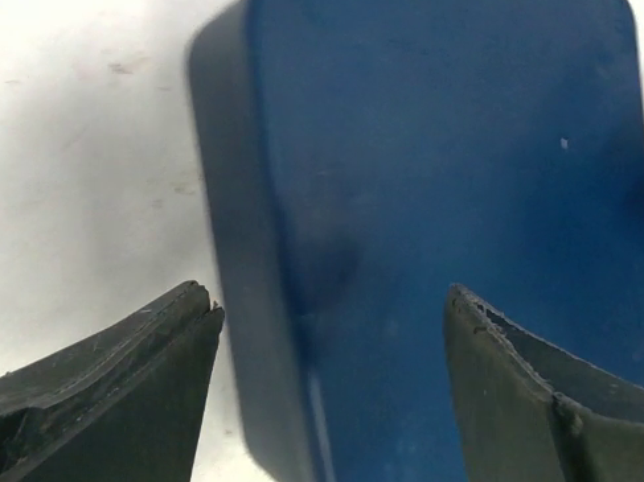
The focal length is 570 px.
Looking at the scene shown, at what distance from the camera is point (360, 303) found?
0.568 feet

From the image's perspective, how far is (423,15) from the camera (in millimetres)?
183

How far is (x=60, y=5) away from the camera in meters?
0.18

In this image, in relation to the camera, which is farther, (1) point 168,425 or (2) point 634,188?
(2) point 634,188

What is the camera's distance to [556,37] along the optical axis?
216mm

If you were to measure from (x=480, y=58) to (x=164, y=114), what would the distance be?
0.11 metres

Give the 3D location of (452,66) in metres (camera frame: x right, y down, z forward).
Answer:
(0.044, -0.059, 0.189)

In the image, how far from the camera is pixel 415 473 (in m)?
0.18

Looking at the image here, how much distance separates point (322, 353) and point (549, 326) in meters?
0.10

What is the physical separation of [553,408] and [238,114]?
0.12 m

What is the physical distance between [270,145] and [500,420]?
3.82 inches

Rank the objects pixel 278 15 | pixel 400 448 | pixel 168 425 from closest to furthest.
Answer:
pixel 168 425 → pixel 278 15 → pixel 400 448

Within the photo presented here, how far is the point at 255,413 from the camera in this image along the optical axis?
0.20 meters

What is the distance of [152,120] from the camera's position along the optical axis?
202mm

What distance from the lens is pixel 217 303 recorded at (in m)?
0.22

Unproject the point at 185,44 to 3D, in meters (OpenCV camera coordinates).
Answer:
(-0.049, -0.071, 0.206)

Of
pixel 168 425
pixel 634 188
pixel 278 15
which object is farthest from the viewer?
pixel 634 188

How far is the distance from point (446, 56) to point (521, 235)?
0.233 ft

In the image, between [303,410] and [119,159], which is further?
[119,159]

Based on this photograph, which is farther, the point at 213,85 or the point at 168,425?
the point at 213,85

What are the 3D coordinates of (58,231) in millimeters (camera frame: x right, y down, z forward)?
(-86, -3, 189)

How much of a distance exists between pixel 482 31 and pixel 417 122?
0.149ft

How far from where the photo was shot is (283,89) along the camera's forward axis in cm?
15.9
